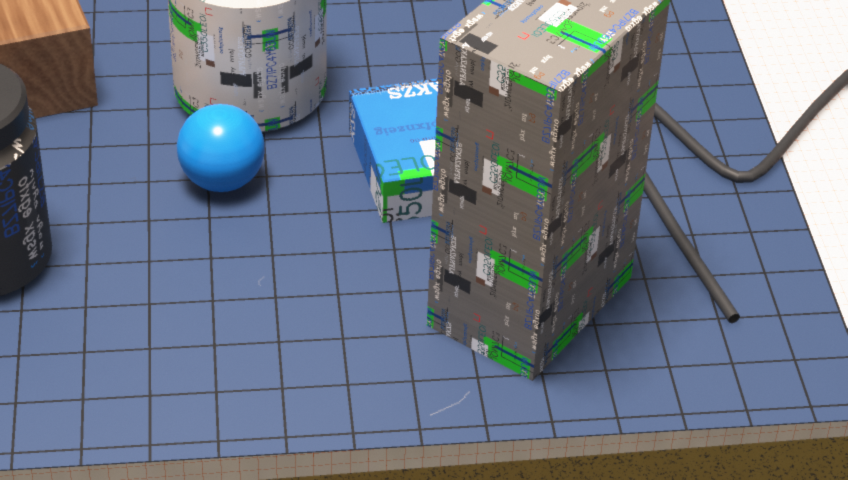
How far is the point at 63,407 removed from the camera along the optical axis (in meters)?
0.86

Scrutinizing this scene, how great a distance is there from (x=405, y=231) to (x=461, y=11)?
187 millimetres

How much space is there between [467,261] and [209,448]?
13.8 cm

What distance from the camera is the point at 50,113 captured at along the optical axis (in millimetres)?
1003

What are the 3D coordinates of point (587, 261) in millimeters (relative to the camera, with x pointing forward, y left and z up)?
(870, -73, -10)

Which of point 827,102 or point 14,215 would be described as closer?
point 14,215

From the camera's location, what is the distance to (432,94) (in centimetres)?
98.4

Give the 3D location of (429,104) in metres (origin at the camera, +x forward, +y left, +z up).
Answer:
(0.978, -0.003, 0.068)

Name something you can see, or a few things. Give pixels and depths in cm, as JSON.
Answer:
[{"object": "ball", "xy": [220, 147], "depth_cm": 93.6}]

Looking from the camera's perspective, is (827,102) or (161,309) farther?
(827,102)

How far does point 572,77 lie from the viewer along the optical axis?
30.39 inches

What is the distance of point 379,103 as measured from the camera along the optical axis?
0.98m

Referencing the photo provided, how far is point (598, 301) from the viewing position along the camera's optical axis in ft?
2.97

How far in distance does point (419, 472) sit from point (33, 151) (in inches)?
37.32

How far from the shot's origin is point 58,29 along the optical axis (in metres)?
0.97

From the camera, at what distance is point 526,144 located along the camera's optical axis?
794 millimetres

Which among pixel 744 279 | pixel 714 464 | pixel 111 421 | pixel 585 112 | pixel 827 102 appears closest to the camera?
pixel 585 112

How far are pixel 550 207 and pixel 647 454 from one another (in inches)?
40.18
